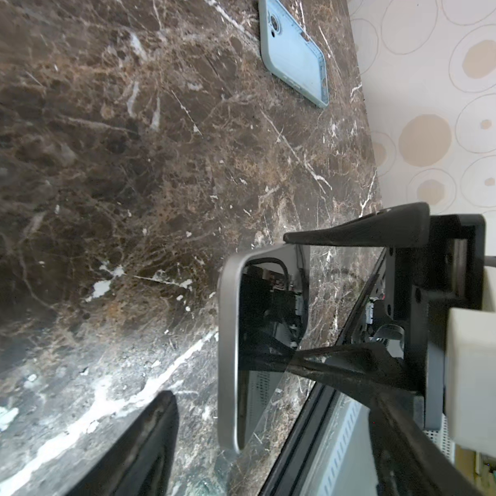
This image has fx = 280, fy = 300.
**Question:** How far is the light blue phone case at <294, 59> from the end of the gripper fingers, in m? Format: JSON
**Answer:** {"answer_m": 0.374}

